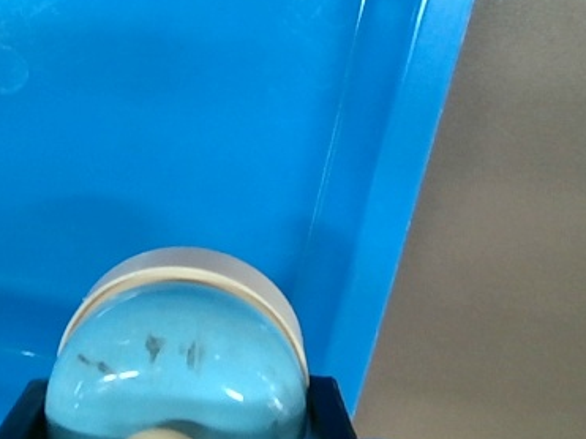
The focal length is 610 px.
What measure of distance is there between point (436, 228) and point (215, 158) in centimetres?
8.3

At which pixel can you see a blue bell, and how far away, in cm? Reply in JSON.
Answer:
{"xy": [179, 408], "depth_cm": 12.2}

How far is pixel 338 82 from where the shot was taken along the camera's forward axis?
0.662ft

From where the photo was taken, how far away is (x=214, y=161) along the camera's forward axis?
8.22 inches

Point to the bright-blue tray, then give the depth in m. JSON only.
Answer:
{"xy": [109, 38], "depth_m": 0.193}

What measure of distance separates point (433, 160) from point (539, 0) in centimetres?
6.1

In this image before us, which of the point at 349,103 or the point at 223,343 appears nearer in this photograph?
the point at 223,343

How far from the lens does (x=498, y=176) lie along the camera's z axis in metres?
0.22

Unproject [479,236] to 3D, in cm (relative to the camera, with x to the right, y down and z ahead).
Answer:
(6.6, 0.6, 22.9)

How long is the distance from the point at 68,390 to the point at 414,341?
0.15m

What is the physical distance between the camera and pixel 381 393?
0.25 meters

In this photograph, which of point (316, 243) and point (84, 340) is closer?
point (84, 340)

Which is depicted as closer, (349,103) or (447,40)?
(447,40)

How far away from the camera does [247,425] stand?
0.13 meters

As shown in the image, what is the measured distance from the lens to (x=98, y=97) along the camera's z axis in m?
0.20

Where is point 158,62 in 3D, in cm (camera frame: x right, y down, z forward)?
(-4.4, -5.2, 19.6)

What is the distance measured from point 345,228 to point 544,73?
0.09 metres

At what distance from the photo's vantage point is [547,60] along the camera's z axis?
0.21 meters

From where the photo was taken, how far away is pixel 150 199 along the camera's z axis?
0.21m
